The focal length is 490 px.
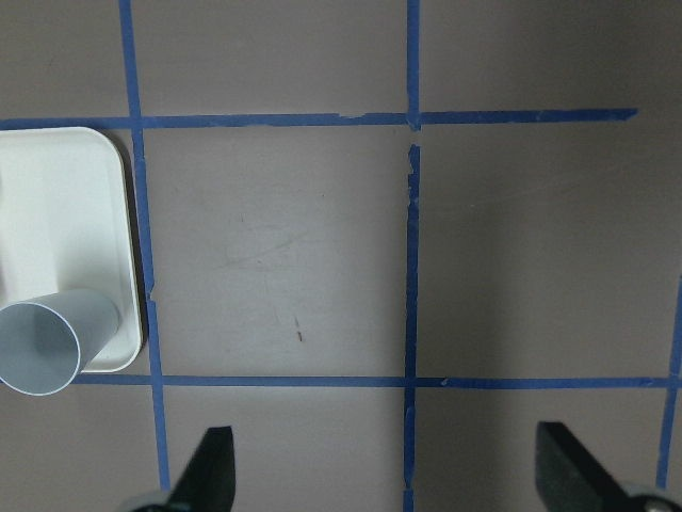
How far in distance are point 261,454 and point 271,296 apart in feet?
0.530

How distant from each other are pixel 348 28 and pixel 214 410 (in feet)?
1.202

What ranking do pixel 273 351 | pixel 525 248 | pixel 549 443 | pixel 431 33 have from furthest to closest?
pixel 273 351, pixel 525 248, pixel 431 33, pixel 549 443

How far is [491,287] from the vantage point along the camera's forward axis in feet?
1.454

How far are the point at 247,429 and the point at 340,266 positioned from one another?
0.610 feet

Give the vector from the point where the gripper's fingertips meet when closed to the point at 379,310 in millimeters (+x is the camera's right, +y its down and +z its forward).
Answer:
(20, -9, 291)

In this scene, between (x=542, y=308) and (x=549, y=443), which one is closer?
(x=549, y=443)

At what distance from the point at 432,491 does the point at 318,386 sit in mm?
155

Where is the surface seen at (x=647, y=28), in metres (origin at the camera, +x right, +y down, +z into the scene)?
(0.245, -0.186, 0.397)

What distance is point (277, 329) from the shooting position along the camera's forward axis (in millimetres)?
459

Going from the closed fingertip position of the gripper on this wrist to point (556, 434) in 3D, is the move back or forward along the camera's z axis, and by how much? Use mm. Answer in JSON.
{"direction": "back", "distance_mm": 26}

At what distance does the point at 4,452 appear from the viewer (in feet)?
1.622

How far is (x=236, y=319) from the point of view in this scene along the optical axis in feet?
1.504

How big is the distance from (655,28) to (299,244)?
1.124 feet

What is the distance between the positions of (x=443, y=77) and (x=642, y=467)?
409mm

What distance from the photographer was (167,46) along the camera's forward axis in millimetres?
415

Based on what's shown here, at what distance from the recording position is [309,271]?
447 mm

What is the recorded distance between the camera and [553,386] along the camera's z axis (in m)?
0.458

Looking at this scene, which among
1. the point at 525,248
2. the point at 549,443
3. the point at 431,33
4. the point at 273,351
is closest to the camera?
the point at 549,443

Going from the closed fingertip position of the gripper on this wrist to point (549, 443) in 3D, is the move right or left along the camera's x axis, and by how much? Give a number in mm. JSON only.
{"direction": "right", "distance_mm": 44}

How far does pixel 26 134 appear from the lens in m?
0.429

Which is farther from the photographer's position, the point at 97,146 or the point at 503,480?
the point at 503,480

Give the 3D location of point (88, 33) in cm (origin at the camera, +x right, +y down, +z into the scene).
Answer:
(-21.5, -18.9, 41.5)

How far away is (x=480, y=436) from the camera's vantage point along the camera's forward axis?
471mm

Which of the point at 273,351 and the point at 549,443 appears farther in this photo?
the point at 273,351

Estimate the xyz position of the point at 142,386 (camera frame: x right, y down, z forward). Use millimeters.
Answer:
(-194, 124, 475)

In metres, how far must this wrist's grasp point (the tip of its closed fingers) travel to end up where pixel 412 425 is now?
0.332
